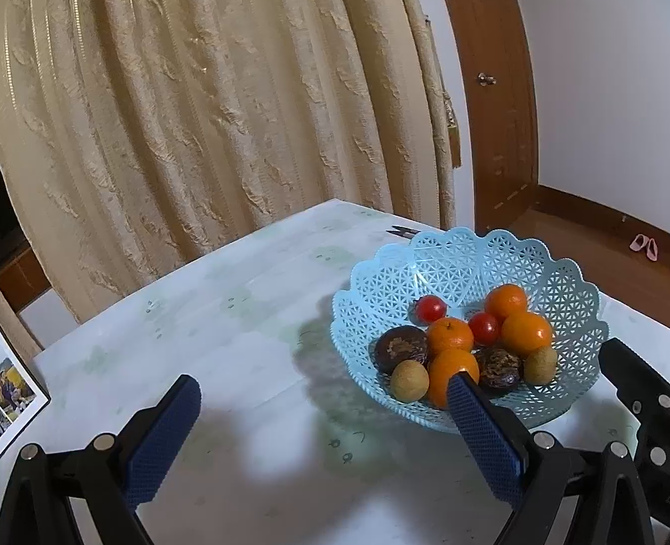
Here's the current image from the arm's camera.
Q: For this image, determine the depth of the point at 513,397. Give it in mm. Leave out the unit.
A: 175
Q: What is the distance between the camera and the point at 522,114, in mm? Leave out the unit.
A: 1532
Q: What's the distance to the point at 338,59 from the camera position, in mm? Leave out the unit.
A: 667
